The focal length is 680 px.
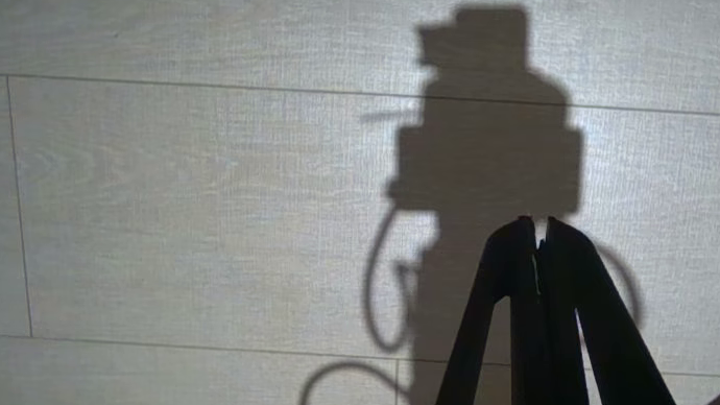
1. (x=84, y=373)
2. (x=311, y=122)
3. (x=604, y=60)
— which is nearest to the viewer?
(x=604, y=60)

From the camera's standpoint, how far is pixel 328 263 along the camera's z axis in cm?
51.9

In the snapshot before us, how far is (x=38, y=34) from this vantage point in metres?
0.535

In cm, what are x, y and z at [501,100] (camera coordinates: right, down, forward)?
(10.1, -7.2, 48.2)

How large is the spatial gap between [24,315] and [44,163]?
12.2cm

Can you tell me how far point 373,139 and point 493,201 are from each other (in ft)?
0.320

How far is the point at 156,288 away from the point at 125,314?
0.034 metres

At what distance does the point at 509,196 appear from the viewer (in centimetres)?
48.9

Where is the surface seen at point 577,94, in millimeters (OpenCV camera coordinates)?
(154, -77, 472)

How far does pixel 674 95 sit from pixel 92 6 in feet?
1.352

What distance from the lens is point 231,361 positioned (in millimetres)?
544

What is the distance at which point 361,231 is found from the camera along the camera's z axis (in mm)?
511

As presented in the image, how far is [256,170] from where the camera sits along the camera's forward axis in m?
0.519

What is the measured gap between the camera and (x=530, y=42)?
47.4 centimetres

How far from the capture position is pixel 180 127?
525 millimetres

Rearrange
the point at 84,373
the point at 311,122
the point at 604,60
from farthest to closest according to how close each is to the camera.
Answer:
the point at 84,373 → the point at 311,122 → the point at 604,60

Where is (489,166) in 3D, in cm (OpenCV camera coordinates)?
(9.5, -2.6, 48.9)

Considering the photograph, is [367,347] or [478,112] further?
[367,347]

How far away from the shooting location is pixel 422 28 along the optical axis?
0.486 m

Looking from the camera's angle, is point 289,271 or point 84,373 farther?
point 84,373

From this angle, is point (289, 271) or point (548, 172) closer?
point (548, 172)

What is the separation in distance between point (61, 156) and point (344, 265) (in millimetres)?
221

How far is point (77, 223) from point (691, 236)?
1.498 ft
